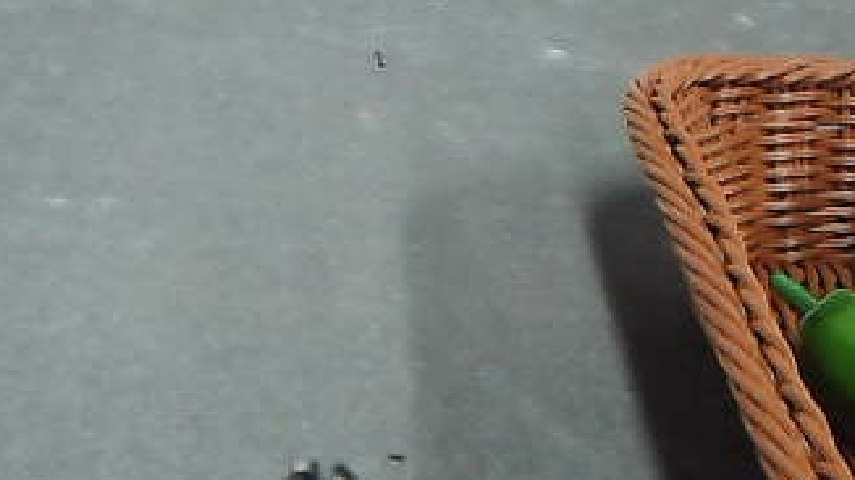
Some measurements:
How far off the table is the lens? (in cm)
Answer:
The lens's height over the table is 21.2 centimetres.
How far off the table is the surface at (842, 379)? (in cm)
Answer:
Measured up from the table, the surface at (842, 379) is at 3.2 centimetres.
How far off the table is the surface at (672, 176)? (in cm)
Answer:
Relative to the table, the height of the surface at (672, 176) is 6.1 centimetres.
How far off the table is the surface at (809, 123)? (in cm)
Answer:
The surface at (809, 123) is 4.7 centimetres above the table.
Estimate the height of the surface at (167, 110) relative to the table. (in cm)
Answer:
Measured up from the table, the surface at (167, 110) is at 0.0 centimetres.
